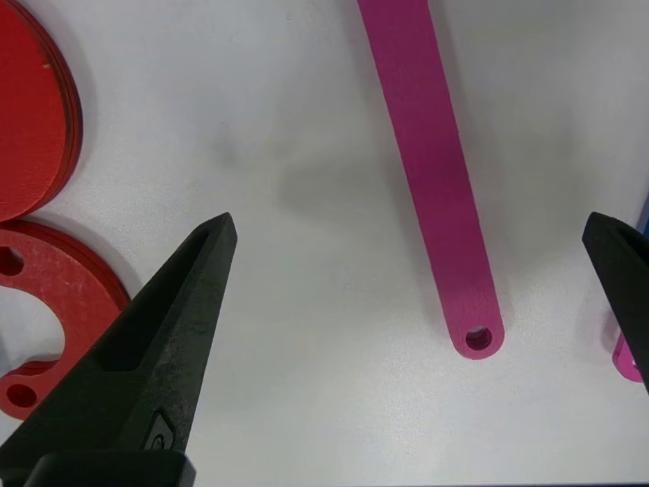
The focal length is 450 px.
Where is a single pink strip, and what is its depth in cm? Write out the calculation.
Location: (439, 180)
Edge pixels: (407, 183), (466, 166)
Apparent span = √((466 − 407)² + (183 − 166)²) = 61 px
True span ≈ 1.8 cm
Depth = focal length × true span ÷ apparent span = 450 × 1.8 ÷ 61 = 13.3 cm
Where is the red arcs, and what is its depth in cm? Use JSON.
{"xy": [44, 138], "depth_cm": 12.7}
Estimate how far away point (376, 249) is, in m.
0.148
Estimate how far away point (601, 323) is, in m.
0.159
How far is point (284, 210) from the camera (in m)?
0.143
